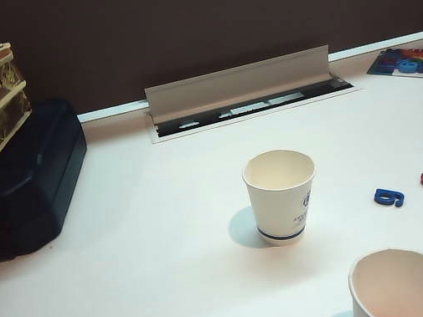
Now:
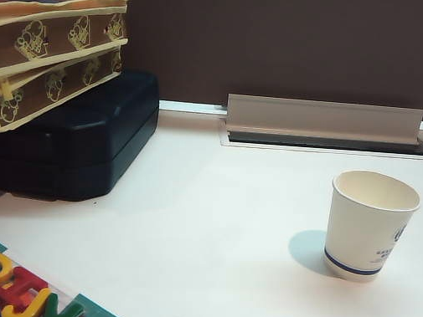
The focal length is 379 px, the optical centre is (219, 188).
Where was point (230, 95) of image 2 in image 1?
[147, 90]
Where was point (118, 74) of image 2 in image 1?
[30, 112]
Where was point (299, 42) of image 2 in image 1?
[193, 18]
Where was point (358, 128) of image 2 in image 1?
[274, 81]
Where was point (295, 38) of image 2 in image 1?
[188, 16]
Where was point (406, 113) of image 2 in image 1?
[313, 53]
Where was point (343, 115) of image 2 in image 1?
[256, 75]
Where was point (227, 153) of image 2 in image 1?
[158, 151]
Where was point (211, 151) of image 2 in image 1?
[144, 154]
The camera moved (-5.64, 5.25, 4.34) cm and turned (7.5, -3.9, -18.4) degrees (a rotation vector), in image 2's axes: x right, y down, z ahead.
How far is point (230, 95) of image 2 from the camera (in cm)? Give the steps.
In image 1: (147, 90)
Lens distortion: small
Corrected for the turn = (147, 90) rotated by (-7.5, 3.9, 18.4) degrees = (200, 128)
Parallax in y = 128 − 95 = 33 px
Pixels from centre = 128 − 188 = -60 px
Depth = (focal length × move down − pixels from centre × move ahead) / parallax = (379 × 5.25 − (-60) × 4.34) / 33 = (1989.75 − (-260.4)) / 33 = 2250.15 / 33 = 68.2 cm
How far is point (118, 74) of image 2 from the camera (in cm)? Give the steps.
In image 1: (30, 112)
Lens distortion: small
Corrected for the turn = (30, 112) rotated by (-7.5, 3.9, 18.4) degrees = (89, 115)
Parallax in y = 115 − 74 = 41 px
Pixels from centre = 115 − 188 = -73 px
Depth = (focal length × move down − pixels from centre × move ahead) / parallax = (379 × 5.25 − (-73) × 4.34) / 41 = (1989.75 − (-316.82)) / 41 = 2306.57 / 41 = 56.3 cm
